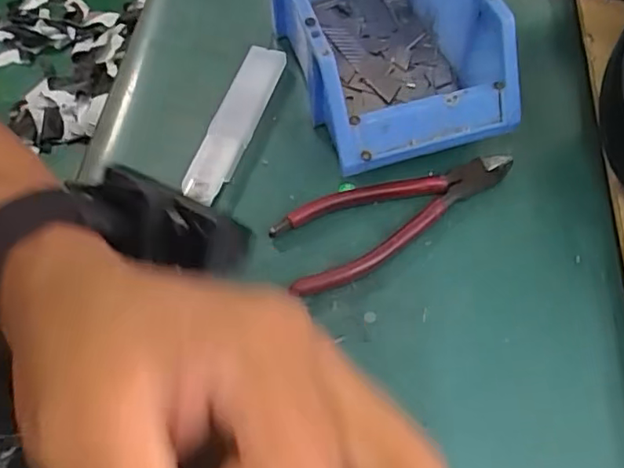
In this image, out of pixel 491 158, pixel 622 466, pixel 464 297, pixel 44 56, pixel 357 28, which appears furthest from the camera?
pixel 44 56

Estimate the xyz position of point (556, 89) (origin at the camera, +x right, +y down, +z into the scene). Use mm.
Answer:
(176, -104, 396)

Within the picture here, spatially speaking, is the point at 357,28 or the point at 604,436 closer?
the point at 604,436

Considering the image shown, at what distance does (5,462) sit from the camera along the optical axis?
0.768 ft

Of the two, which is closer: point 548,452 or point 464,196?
point 548,452

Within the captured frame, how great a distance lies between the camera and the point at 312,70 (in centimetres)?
32.8

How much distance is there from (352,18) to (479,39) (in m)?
0.113

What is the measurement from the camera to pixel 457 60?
1.253 feet

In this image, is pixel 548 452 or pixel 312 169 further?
pixel 312 169

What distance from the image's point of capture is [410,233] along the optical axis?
32.7 centimetres

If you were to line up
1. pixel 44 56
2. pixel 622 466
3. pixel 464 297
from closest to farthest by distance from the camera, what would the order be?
pixel 622 466
pixel 464 297
pixel 44 56

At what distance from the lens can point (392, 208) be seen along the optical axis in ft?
1.142

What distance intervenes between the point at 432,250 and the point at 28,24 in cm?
138.6

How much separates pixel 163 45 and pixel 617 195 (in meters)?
0.326

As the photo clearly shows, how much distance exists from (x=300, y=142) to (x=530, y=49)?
19.7 cm

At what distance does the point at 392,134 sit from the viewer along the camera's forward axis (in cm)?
32.8

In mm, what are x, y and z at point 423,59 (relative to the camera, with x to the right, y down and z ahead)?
(80, -125, 396)

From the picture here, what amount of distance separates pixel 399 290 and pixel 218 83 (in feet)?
0.641

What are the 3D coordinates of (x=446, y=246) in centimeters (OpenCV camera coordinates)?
(7.9, 0.7, 33.2)

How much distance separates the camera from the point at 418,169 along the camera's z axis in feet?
1.132

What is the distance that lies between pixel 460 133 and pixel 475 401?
0.152m

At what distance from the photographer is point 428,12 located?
1.300 ft

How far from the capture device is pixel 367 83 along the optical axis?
1.256 ft
